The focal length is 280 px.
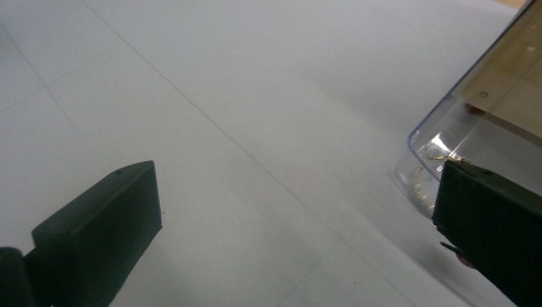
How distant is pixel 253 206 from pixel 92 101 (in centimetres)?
19.2

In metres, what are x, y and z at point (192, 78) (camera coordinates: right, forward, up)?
(-0.075, 0.266, 0.071)

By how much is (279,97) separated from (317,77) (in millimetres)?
42

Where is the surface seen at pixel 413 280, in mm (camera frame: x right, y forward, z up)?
(85, 165, -76)

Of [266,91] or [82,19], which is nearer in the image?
[266,91]

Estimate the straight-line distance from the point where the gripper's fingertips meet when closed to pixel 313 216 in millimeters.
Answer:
88

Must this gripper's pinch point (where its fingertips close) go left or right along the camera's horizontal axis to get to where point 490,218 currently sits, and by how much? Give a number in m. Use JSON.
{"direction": "right", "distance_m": 0.048}

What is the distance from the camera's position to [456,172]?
0.081 meters

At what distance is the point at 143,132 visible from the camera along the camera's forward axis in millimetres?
239

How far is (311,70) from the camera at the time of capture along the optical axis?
10.16 inches

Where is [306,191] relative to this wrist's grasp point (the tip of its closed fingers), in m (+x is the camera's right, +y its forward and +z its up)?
(0.017, 0.087, -0.021)

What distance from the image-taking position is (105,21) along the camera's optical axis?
0.325 m

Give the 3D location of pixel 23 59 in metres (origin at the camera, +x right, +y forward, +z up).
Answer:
(-0.270, 0.302, 0.102)

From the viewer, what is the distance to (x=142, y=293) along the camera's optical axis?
0.573 feet

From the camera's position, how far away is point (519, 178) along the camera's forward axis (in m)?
0.190

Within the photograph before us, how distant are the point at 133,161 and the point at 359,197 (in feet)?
0.583

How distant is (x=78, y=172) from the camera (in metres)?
0.225

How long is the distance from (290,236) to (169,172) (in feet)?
0.348

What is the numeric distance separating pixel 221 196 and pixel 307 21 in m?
0.209

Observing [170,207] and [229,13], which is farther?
[229,13]

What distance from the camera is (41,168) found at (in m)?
0.230

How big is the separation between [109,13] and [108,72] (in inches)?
4.08

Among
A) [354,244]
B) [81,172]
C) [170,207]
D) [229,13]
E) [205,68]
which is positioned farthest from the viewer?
[229,13]

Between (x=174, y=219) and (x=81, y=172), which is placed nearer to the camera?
(x=174, y=219)

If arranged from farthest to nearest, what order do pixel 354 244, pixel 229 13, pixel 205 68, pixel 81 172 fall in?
pixel 229 13, pixel 205 68, pixel 81 172, pixel 354 244

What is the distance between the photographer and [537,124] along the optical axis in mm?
188

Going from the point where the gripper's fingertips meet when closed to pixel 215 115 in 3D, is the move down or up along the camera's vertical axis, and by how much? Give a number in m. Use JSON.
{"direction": "up", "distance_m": 0.039}
